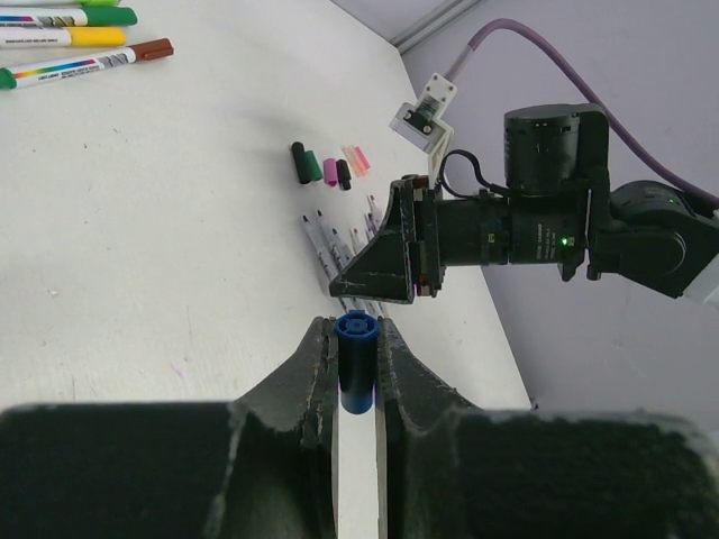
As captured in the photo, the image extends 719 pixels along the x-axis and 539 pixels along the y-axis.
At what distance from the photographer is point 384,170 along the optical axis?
1.967 ft

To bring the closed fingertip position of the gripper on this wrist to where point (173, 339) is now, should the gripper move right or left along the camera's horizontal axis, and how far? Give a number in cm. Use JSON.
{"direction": "left", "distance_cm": 11.6}

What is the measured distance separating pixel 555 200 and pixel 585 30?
552 mm

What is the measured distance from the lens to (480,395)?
604 mm

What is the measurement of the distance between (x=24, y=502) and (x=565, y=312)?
82.3cm

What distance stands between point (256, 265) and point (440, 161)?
0.545 ft

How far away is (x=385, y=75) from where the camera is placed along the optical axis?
28.72 inches

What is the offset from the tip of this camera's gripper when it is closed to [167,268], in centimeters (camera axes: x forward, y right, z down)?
(13.6, -12.5, -2.1)

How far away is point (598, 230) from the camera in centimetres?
31.0

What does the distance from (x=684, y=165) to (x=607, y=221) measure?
47.8cm

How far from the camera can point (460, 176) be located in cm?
82.8

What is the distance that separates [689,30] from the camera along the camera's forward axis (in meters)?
0.635

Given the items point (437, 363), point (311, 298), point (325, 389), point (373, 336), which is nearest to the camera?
point (325, 389)

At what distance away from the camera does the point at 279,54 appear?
484 mm

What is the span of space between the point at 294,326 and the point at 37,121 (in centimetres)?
21.6

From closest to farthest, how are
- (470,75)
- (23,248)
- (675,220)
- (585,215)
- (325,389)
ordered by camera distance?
1. (325,389)
2. (23,248)
3. (675,220)
4. (585,215)
5. (470,75)

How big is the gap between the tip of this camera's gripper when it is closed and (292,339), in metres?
0.215

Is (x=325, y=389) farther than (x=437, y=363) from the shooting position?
No

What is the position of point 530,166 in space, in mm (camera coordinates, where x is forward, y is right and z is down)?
(315, 123, -77)

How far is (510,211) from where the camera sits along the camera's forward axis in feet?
1.114

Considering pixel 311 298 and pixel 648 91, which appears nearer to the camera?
pixel 311 298

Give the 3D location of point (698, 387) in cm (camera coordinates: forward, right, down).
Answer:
(66.6, 51.7, 17.5)

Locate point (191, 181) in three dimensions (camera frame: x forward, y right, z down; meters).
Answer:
(0.325, -0.125, -0.069)

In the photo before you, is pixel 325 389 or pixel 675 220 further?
pixel 675 220

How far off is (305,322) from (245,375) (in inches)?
3.15

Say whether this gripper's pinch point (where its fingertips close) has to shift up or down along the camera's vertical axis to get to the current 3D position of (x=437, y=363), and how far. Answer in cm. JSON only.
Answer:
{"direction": "down", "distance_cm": 9.1}

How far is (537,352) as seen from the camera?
0.790 metres
